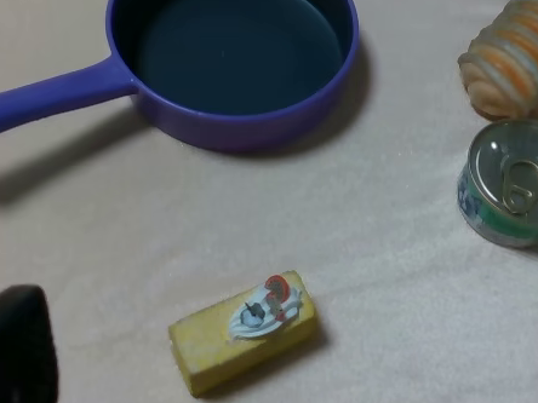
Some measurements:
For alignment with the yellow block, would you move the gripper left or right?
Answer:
Left.
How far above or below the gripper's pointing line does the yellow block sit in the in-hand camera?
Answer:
Down by 0.13 metres.
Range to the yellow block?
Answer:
Approx. 0.32 metres.
